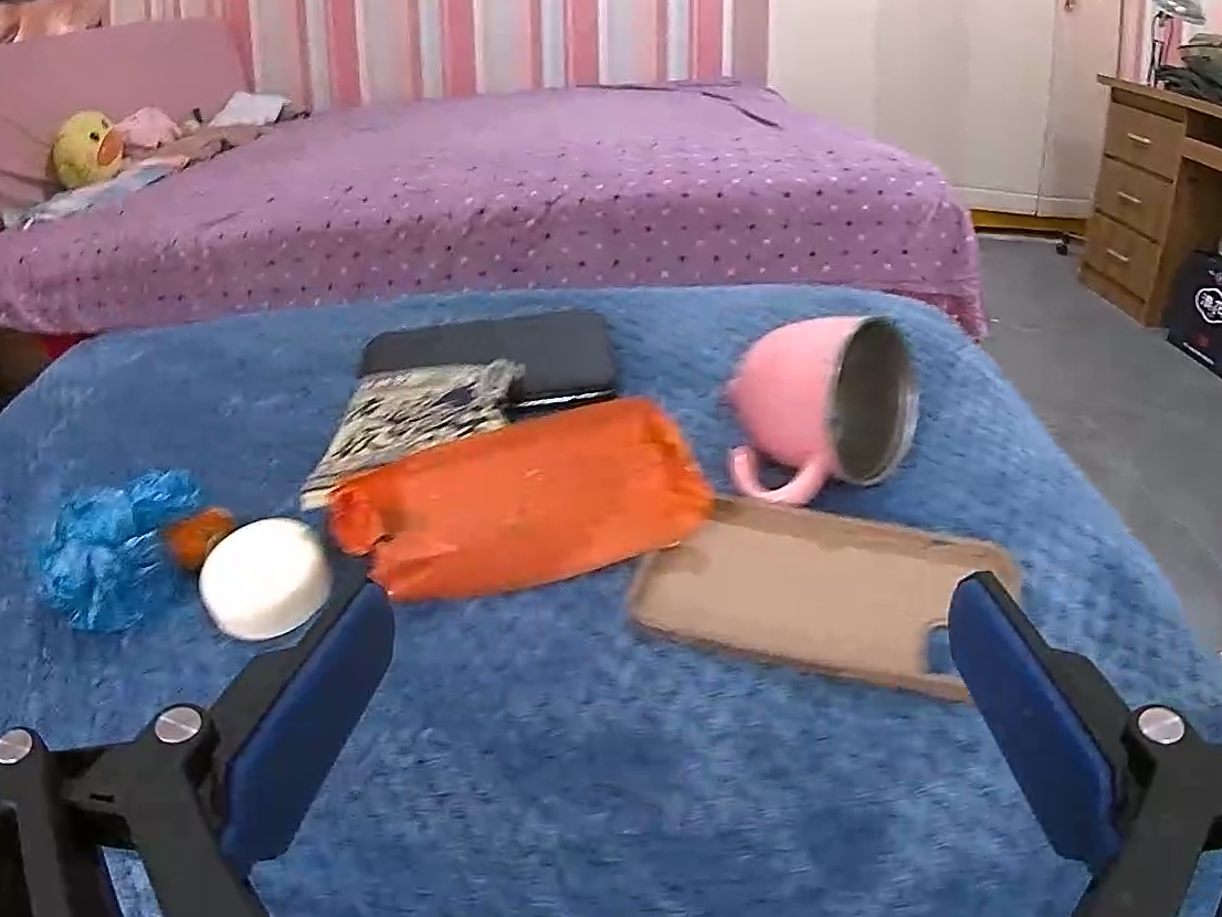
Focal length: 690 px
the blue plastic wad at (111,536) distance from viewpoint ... 21 cm
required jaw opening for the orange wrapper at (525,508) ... 6 cm
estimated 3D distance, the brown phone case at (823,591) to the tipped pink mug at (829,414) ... 7 cm
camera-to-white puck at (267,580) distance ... 24 cm
